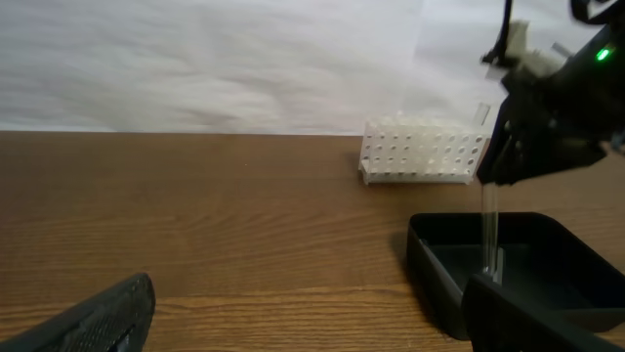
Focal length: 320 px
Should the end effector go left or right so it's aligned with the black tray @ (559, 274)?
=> right
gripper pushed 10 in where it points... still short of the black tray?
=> no
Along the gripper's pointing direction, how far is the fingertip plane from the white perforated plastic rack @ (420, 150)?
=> approximately 15.0 in
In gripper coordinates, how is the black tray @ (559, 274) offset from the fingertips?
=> 10.8 in to the right, 7.0 in down, 7.9 in forward
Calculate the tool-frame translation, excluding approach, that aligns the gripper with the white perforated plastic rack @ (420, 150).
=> 6.4 in to the right, 4.0 in down
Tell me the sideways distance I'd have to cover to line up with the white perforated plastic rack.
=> 6.4 in to the right
